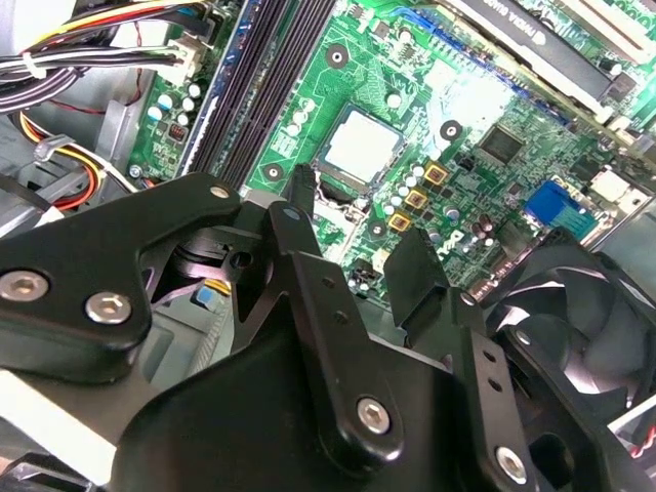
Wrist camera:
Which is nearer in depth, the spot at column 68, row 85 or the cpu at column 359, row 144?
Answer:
The spot at column 68, row 85.
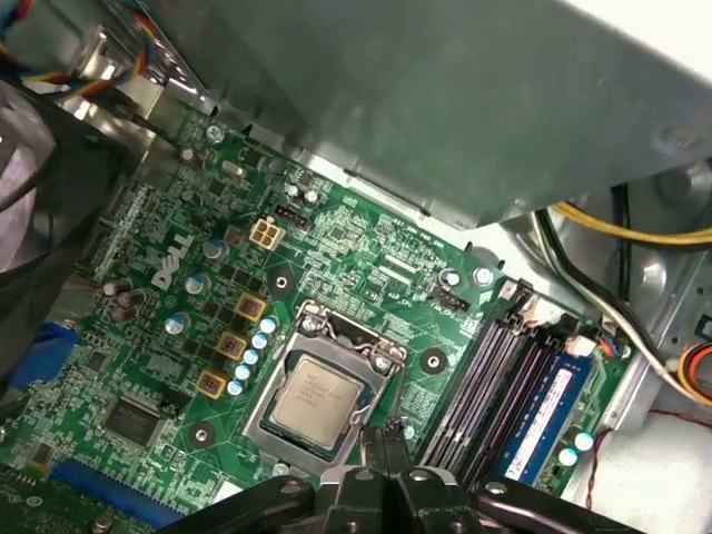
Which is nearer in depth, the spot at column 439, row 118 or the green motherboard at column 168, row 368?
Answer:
The spot at column 439, row 118.
